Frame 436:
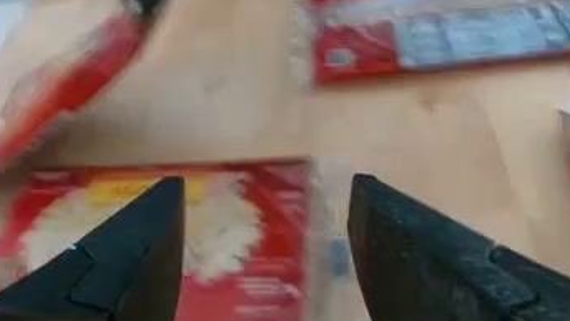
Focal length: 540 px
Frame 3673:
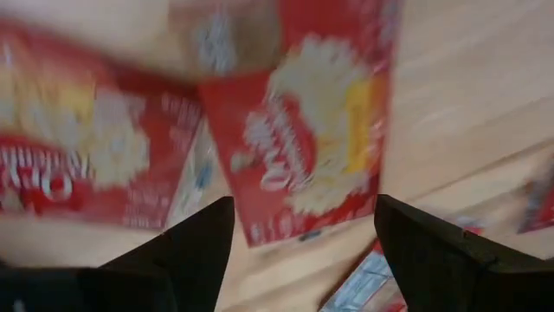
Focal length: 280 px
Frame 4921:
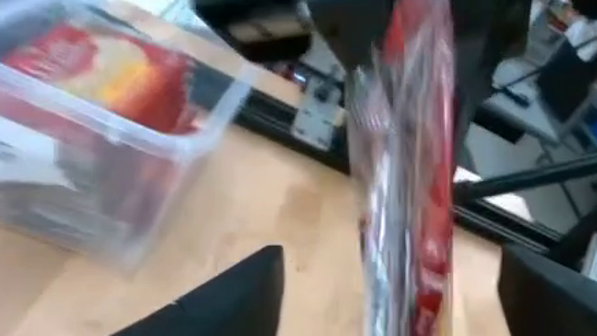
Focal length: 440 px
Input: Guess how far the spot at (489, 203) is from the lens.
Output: 649 mm.
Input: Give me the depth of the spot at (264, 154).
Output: 551 mm.
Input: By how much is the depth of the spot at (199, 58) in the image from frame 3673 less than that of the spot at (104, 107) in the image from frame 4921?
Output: 183 mm.
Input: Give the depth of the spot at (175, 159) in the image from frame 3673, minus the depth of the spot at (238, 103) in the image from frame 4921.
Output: -176 mm.
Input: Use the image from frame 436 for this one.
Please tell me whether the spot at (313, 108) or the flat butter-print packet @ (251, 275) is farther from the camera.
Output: The spot at (313, 108).
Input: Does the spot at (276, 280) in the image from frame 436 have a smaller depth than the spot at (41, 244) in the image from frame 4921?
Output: Yes.
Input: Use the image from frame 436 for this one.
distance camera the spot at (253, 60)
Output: 344 mm.
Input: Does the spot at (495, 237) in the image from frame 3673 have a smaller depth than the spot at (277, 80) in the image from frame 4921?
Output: Yes.
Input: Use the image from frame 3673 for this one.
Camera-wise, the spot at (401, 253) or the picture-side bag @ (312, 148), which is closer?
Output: The spot at (401, 253).
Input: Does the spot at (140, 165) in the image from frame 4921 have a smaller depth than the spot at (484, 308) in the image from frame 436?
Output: No.
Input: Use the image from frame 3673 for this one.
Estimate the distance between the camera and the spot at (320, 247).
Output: 251 mm.
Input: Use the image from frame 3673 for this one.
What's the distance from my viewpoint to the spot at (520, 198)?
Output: 271 mm.
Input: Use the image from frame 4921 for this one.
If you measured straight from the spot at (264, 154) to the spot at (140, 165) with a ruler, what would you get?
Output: 270 mm.
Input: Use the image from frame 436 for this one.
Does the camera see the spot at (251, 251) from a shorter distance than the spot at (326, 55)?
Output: Yes.
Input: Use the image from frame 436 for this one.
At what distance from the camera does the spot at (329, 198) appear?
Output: 261 mm.
